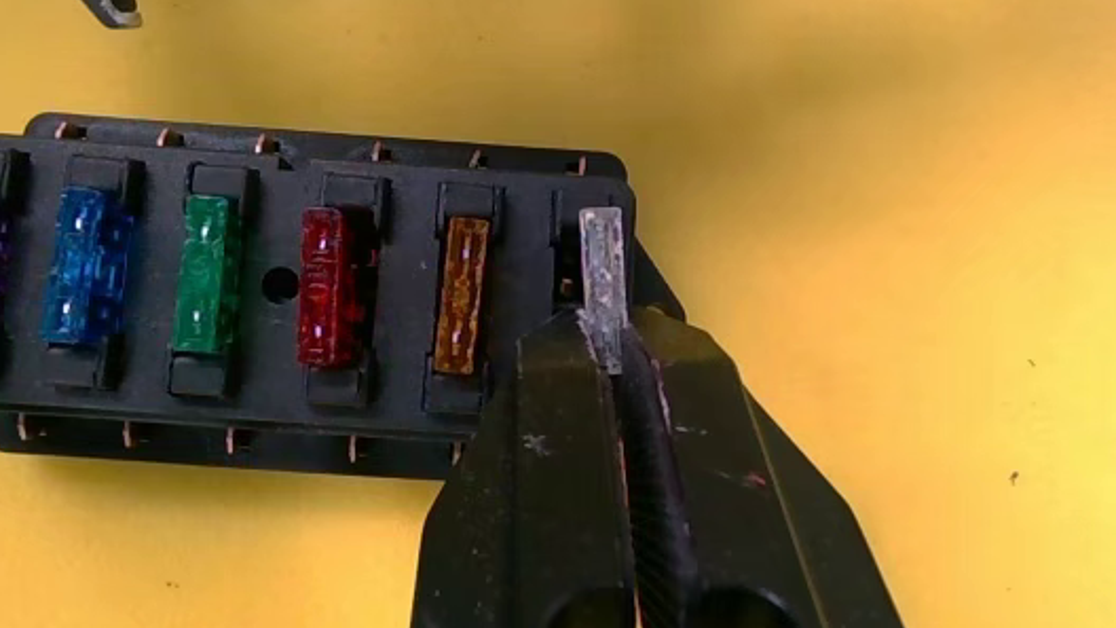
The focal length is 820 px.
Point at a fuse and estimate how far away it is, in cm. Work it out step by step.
Location: (470, 233)
Edges: (453, 372), (469, 218)
Apparent span = √((469 − 453)² + (372 − 218)²) = 155 px
True span ≈ 2.0 cm
Depth = focal length × true span / apparent span = 820 × 2.0 / 155 = 10.6 cm
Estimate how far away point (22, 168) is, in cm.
11.1
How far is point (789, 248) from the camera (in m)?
0.136
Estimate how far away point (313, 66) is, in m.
0.142
